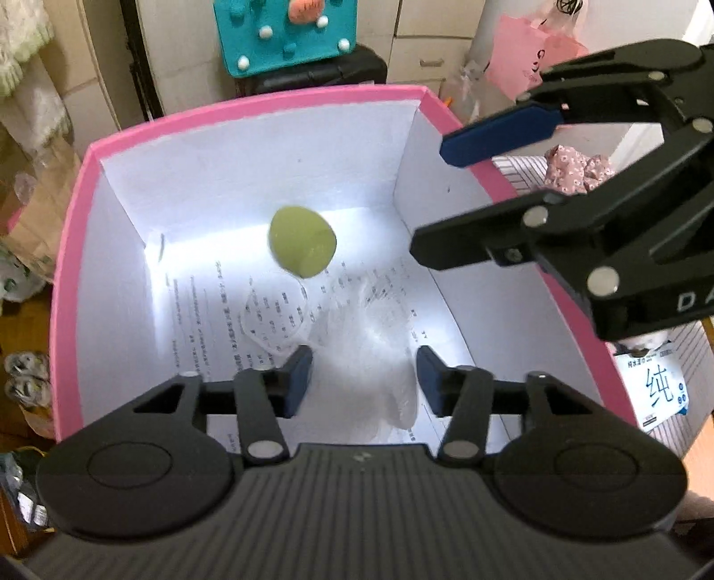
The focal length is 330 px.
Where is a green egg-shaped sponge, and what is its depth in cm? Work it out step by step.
Position in the image: (302, 246)
Opposite edges: (269, 228), (333, 255)
Apparent size = √((333 − 269)² + (255 − 228)²) = 69 px
Physical size ≈ 4.5 cm
Distance from the camera = focal length × physical size / apparent size = 330 × 4.5 / 69 = 21.5 cm
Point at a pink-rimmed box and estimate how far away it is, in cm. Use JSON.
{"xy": [250, 105], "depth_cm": 15.5}
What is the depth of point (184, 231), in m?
0.211
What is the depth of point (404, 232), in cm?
25.4
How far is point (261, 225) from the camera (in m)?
0.237
